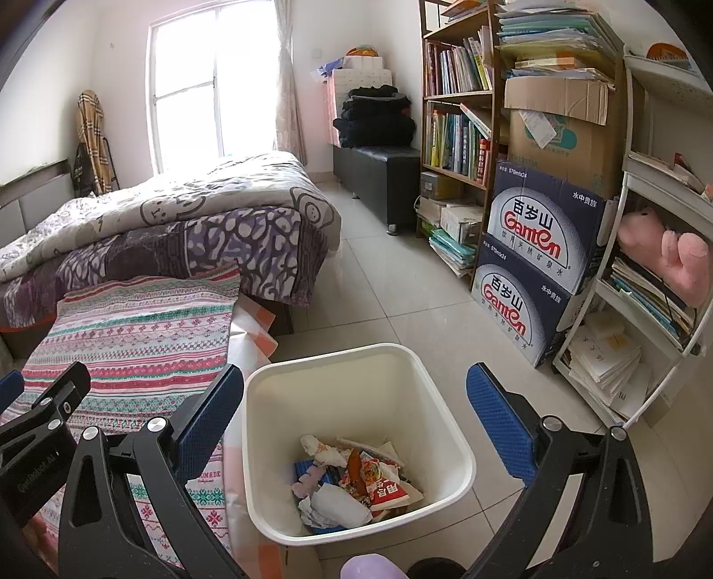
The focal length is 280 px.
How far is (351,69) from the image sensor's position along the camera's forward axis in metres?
1.556

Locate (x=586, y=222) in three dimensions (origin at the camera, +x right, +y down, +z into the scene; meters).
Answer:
(0.483, -0.146, 0.414)

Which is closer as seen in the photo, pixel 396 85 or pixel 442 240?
pixel 442 240

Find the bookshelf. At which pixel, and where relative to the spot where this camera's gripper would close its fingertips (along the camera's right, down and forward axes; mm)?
(460, 94), offset (352, -707, 580)

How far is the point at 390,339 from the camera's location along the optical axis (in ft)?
2.456

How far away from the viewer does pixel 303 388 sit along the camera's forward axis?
1.170ft

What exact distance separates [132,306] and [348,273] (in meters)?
0.764

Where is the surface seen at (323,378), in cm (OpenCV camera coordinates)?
(-4.5, 11.7, 35.6)

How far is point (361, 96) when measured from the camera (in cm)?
147.7

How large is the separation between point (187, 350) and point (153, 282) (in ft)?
0.918

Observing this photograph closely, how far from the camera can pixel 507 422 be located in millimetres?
71

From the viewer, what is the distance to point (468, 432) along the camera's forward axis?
1.635 feet

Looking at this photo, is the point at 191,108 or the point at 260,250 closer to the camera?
the point at 260,250

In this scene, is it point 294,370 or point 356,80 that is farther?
point 356,80

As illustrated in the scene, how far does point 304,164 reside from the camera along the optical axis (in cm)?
233.7

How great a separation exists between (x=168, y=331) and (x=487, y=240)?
2.750ft

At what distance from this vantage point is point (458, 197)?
1.079m

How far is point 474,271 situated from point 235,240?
0.742 metres

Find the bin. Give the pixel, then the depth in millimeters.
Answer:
(356, 356), 356 millimeters
